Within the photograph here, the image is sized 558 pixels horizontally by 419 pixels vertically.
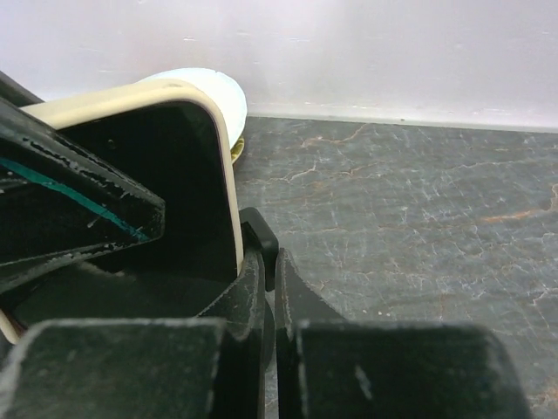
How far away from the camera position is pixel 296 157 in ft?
1.493

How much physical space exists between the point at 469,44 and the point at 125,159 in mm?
475

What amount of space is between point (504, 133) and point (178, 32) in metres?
0.475

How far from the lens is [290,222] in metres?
0.383

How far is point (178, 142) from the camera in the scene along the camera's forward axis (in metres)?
0.094

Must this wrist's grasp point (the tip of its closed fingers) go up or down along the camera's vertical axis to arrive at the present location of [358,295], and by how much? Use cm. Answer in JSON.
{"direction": "down", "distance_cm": 5.9}

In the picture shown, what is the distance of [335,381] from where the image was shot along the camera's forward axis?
31 mm

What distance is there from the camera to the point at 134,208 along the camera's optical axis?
3.52 inches

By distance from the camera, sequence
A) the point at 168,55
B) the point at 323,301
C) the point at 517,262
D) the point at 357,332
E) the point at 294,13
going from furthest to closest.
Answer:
the point at 168,55 → the point at 294,13 → the point at 517,262 → the point at 323,301 → the point at 357,332

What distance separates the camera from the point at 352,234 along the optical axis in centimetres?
36.5

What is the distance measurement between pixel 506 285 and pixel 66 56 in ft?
2.277

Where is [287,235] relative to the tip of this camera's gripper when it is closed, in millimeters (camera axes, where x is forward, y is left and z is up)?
(222, -13, -6)

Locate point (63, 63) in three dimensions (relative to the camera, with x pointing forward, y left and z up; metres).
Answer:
(0.571, 0.363, 0.248)

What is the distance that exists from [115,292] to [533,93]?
54.8 centimetres

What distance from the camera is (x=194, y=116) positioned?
9.0 cm

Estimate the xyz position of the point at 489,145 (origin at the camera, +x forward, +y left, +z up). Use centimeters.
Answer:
(44.0, -27.6, 8.4)

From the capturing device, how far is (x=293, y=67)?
1.616 ft

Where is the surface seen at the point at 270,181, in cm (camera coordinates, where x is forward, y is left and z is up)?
(42.9, 0.8, 3.6)

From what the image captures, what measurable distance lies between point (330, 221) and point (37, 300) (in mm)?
309

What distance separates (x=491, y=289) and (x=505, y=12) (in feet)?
1.045

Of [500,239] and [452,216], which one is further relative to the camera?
[452,216]

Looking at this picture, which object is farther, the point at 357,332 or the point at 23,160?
the point at 23,160

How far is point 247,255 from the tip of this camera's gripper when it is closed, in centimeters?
1.8

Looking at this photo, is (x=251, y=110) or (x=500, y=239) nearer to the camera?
(x=500, y=239)

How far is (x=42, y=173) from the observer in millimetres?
71

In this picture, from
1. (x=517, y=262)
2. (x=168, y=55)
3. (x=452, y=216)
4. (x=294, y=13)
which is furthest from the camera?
(x=168, y=55)

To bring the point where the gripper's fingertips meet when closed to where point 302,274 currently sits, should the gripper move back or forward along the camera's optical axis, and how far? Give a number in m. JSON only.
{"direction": "forward", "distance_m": 0.189}
